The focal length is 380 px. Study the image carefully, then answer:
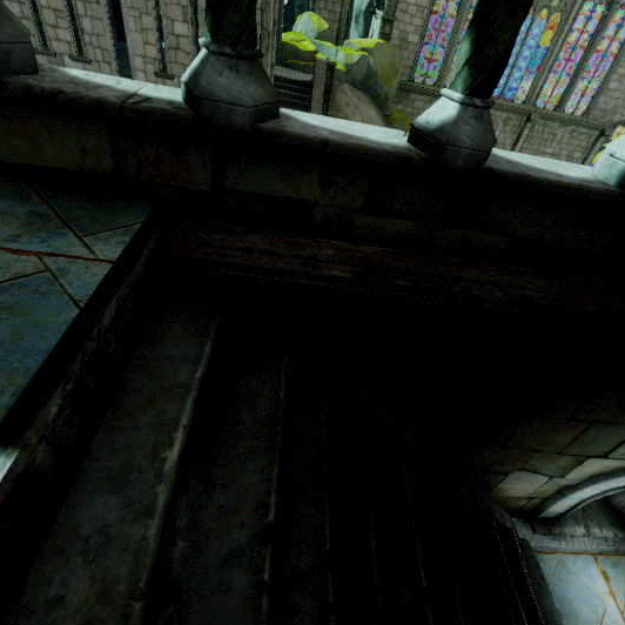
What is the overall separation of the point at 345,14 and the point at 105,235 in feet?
91.5

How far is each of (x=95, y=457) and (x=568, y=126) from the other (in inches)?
1350

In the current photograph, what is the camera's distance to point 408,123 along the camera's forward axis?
76.2 feet

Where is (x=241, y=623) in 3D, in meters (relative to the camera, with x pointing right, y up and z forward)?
(-0.20, -0.89, 1.04)

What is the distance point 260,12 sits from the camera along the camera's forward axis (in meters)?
10.7

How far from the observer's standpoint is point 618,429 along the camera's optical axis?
9.32ft

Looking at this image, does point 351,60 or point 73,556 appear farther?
point 351,60

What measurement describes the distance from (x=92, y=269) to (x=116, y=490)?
718mm

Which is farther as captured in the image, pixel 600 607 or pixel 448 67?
pixel 448 67

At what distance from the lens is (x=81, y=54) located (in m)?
11.8

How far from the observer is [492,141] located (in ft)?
5.34

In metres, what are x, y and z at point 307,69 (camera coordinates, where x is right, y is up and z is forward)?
(-0.18, 12.45, 20.24)

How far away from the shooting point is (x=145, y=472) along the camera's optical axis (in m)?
1.10

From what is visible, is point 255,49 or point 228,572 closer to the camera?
point 228,572

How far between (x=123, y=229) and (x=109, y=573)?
1163 mm

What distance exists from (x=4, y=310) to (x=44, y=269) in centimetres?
21

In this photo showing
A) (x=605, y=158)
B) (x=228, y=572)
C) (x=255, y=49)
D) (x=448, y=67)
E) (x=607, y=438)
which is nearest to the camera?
(x=228, y=572)

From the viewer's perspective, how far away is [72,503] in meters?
1.02

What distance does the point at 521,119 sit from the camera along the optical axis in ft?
86.2

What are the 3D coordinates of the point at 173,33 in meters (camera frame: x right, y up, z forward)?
(-3.89, 7.84, 11.34)

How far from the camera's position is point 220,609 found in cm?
106

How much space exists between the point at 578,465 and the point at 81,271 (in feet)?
13.2

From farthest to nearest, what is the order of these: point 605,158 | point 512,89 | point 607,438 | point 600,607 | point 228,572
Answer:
point 512,89, point 600,607, point 607,438, point 605,158, point 228,572
